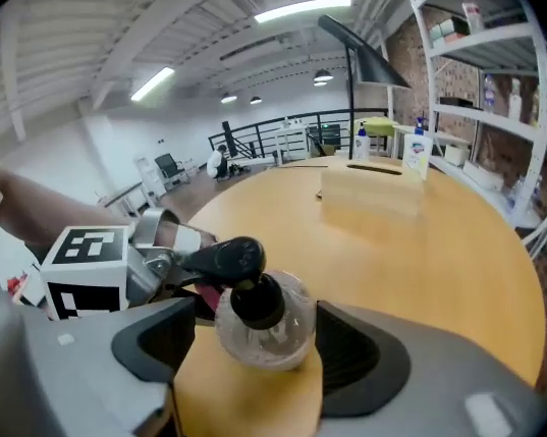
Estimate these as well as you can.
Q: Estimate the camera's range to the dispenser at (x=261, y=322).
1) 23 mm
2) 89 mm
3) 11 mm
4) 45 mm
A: 2
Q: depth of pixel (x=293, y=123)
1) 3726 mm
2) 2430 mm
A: 2
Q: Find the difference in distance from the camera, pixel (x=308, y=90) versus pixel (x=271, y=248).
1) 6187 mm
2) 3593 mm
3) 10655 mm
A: 2
